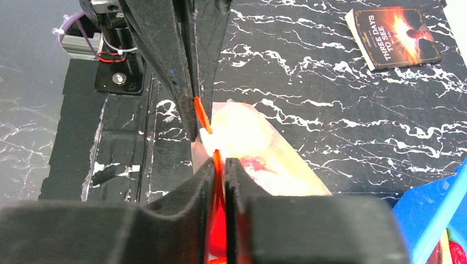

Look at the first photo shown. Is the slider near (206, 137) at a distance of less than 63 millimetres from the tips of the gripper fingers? Yes
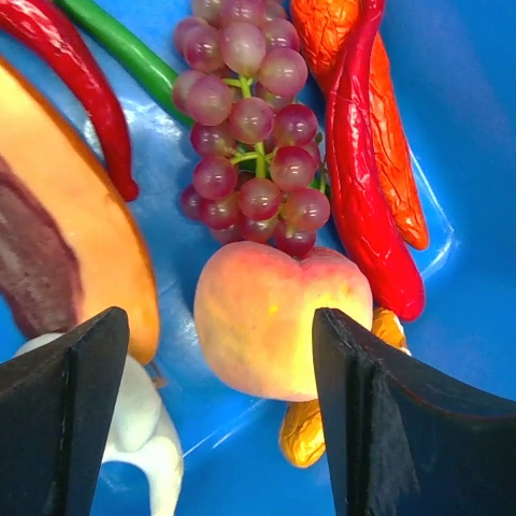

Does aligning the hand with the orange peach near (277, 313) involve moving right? Yes
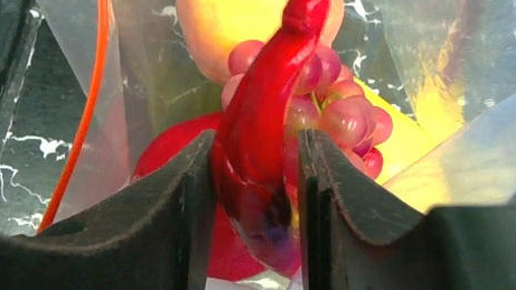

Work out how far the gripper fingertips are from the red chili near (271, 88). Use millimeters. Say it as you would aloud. Thirty-two millimetres
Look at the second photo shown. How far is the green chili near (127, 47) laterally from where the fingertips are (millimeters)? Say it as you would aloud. Thirty-nine millimetres to the left
